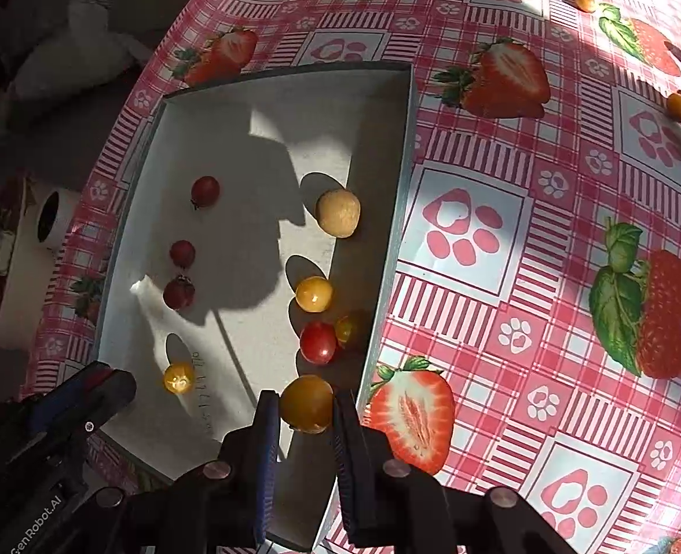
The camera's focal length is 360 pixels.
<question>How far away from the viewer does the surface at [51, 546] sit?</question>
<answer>Depth: 3.7 centimeters.</answer>
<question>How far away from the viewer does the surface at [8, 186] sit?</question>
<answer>Depth: 101.1 centimeters.</answer>
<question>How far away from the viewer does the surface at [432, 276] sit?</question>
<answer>Depth: 20.0 centimeters.</answer>
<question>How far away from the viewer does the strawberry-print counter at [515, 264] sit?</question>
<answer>Depth: 18.6 centimeters.</answer>
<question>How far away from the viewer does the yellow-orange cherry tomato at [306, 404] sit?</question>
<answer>Depth: 11.6 centimeters.</answer>
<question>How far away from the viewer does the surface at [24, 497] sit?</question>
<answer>Depth: 7.0 centimeters.</answer>
